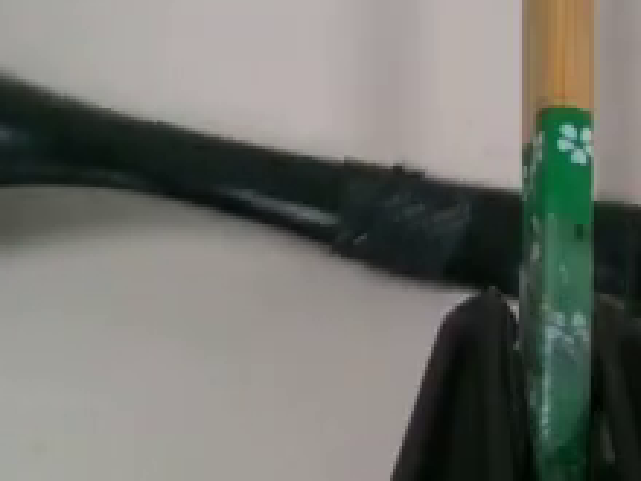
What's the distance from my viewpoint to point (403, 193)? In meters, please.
The depth is 0.151 meters.
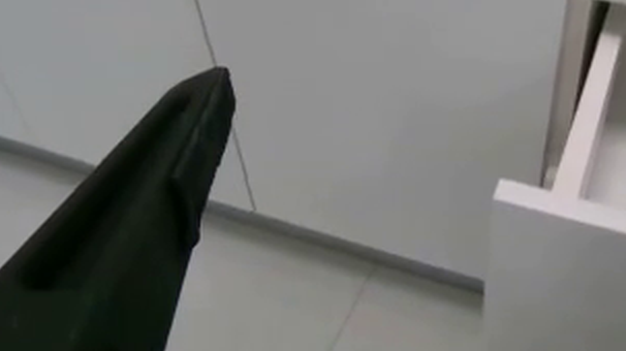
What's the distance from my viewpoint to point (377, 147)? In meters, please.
The depth is 0.737 meters.
